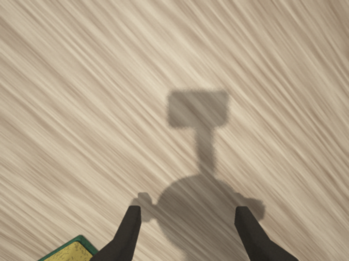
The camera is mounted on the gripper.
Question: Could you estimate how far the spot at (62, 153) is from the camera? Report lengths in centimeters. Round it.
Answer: Estimated at 14 cm.

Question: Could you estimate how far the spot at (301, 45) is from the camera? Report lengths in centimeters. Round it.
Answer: Estimated at 12 cm.

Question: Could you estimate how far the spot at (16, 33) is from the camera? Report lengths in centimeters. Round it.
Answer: Estimated at 12 cm.

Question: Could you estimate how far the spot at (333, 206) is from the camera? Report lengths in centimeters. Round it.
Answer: Estimated at 16 cm.

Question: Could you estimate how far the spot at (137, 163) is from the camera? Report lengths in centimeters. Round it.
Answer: Estimated at 15 cm.

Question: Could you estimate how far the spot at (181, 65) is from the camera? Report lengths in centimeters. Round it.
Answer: Estimated at 13 cm.

